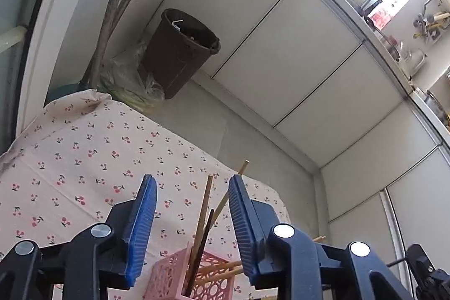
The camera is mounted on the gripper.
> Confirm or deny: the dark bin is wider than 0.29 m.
no
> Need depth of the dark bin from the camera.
approx. 0.893 m
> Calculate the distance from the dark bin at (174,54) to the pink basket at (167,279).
approx. 0.752 m
